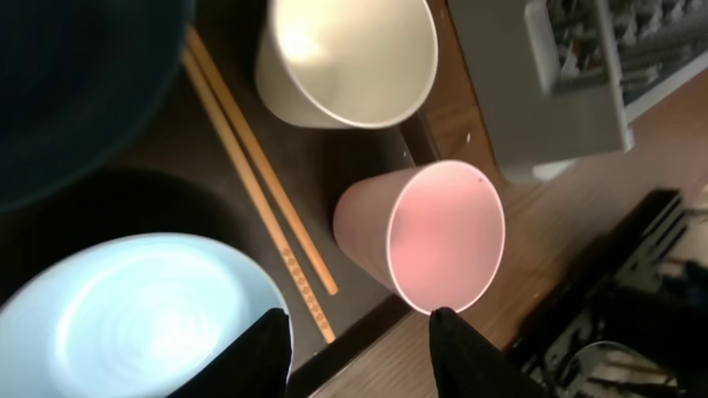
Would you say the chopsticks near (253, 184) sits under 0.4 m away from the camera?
Yep
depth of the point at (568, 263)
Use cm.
36.7 cm
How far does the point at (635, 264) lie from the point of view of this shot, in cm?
37.7 cm
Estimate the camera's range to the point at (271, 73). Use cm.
16.1 cm
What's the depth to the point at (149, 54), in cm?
15.7 cm
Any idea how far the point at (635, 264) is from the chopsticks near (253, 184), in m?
0.401 m
